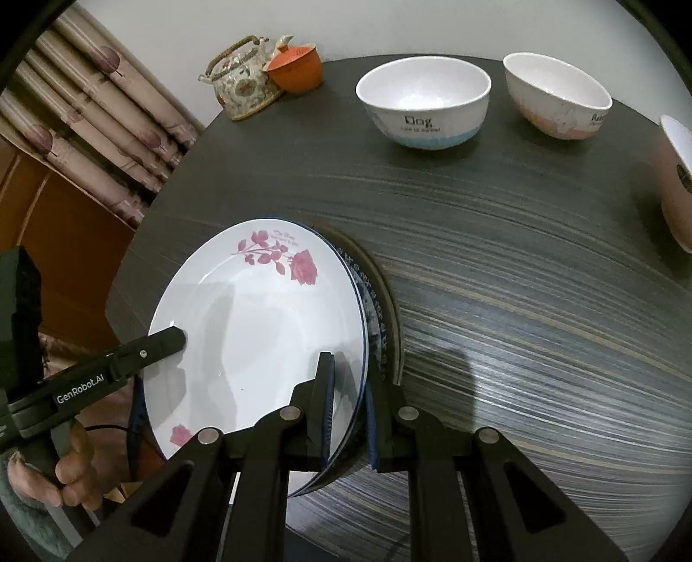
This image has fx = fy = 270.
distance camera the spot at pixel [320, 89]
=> About 12.1 inches from the camera.
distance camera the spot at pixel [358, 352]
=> About 4.4 inches from the camera.
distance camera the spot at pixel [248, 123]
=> About 13.3 inches from the camera.
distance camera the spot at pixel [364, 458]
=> About 5.4 inches from the camera.
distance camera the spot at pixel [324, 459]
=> About 2.5 inches from the camera.
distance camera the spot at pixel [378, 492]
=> About 5.0 inches from the camera.
